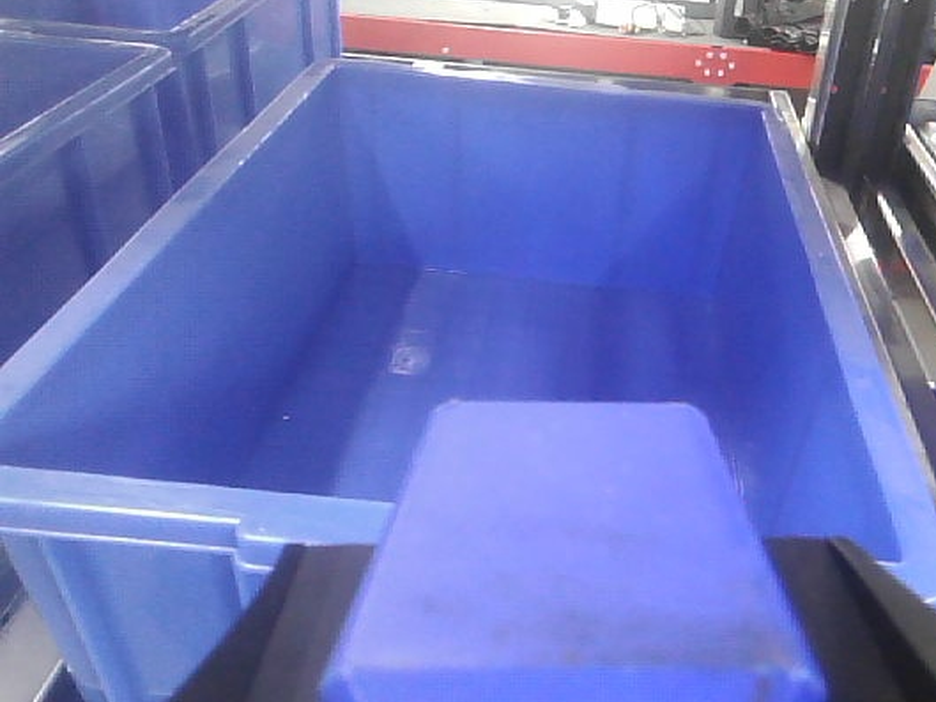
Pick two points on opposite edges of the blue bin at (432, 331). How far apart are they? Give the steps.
Actual size ≈ 36.2 cm
Opposite edges: (45, 328), (870, 336)
Size in the image = √((870 − 45)² + (336 − 328)²) = 825 px
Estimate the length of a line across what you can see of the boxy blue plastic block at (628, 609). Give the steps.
Actual size ≈ 3.7 cm
Opposite edges: (352, 609), (788, 609)
Size in the image = 788 − 352 = 436 px
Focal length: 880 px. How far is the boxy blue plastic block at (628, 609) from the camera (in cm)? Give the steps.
Depth = focal length × actual size ÷ size in the image = 880 × 3.7 ÷ 436 = 7.5 cm
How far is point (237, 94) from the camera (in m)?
0.798
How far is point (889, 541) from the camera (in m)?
0.314
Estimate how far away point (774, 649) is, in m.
0.070
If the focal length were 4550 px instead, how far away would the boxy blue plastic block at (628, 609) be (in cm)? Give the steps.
Depth = focal length × actual size ÷ size in the image = 4550 × 3.7 ÷ 436 = 38.6 cm
